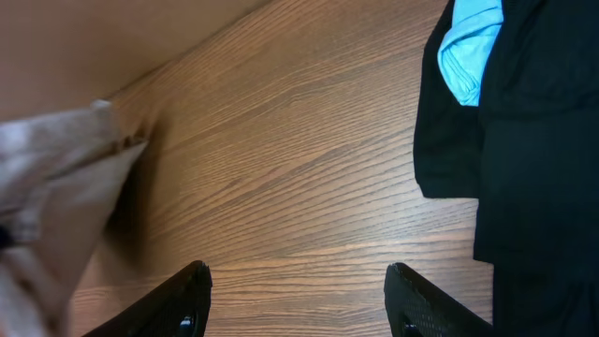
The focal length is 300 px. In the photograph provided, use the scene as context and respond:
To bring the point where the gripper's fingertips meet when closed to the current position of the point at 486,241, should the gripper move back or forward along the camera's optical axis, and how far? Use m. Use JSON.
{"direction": "forward", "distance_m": 0.198}

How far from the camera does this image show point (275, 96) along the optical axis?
0.438m

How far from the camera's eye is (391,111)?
35.9 centimetres

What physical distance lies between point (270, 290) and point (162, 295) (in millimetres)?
364

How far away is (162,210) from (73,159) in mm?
155

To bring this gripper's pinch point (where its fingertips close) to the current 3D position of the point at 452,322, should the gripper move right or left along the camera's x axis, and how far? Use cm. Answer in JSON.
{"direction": "right", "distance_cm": 3.0}

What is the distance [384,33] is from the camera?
37.4cm

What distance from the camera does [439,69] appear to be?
12.82 inches

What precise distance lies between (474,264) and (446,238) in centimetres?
3.4

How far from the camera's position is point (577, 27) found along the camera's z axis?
264 mm

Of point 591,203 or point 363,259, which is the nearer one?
point 591,203

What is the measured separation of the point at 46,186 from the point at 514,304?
548 millimetres

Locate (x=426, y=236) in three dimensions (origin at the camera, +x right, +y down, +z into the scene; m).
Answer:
(0.140, 0.075, 0.327)

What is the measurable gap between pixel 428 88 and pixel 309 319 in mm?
309

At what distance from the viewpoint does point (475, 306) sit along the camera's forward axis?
299 mm

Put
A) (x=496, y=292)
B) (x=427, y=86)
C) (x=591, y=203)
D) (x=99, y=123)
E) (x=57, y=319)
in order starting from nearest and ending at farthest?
(x=591, y=203) → (x=496, y=292) → (x=427, y=86) → (x=57, y=319) → (x=99, y=123)

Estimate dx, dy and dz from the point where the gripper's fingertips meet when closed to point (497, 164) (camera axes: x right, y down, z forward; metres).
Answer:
(0.188, -0.038, 0.188)

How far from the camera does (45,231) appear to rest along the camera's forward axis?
380 millimetres

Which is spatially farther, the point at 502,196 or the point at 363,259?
the point at 363,259

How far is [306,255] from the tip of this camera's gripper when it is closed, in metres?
0.305

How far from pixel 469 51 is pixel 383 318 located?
0.303 m

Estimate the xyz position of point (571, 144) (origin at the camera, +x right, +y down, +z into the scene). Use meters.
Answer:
(0.235, -0.019, 0.257)

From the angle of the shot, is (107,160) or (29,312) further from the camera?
(107,160)

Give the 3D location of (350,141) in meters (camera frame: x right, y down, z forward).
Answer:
(0.067, -0.032, 0.378)

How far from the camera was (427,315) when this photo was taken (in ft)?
0.217

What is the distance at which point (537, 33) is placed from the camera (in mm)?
279

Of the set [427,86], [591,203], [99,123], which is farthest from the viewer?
[99,123]
